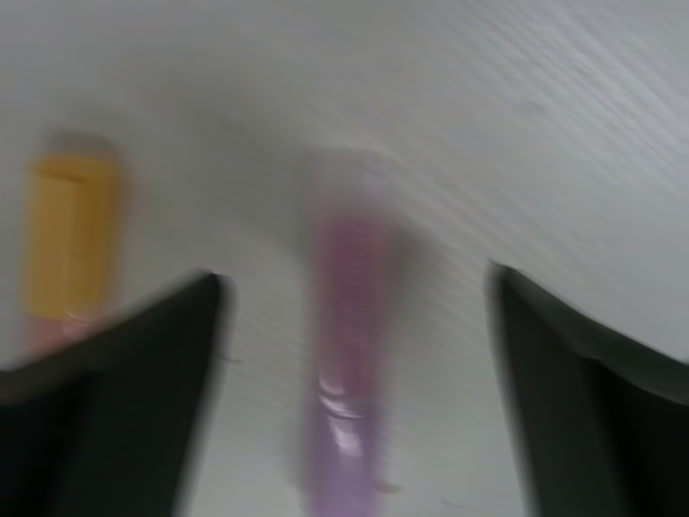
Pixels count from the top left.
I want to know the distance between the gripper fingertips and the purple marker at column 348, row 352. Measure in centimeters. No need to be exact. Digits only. 4
